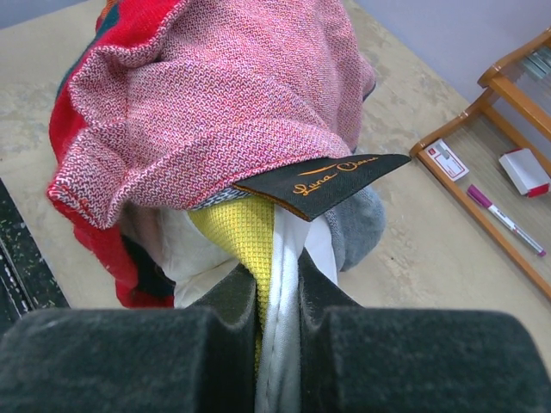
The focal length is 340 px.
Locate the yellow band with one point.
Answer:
[245, 228]

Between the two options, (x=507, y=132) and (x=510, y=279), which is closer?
(x=510, y=279)

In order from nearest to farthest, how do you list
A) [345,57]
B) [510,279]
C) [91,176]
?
[91,176] → [345,57] → [510,279]

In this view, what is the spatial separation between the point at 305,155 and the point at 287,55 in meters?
0.048

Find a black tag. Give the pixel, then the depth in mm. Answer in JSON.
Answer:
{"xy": [323, 183], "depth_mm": 96}

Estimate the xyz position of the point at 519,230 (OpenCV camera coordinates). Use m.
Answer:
(0.357, 0.029, 0.500)

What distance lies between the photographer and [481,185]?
53.3 centimetres

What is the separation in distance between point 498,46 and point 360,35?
9.45 inches

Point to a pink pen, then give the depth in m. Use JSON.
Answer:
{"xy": [504, 219], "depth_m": 0.504}

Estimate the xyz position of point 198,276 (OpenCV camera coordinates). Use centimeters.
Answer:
(-3.5, 2.7, 14.1)

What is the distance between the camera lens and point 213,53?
0.397 ft

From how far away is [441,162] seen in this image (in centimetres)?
52.3

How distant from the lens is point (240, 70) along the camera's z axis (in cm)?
11.7

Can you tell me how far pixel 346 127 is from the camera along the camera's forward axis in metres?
0.186

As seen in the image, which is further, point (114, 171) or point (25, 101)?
point (25, 101)

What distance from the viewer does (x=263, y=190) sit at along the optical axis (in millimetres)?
98

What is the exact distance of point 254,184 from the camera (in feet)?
0.340

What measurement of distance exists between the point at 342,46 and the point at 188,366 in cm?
17.2

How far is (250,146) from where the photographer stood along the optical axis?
0.360 ft
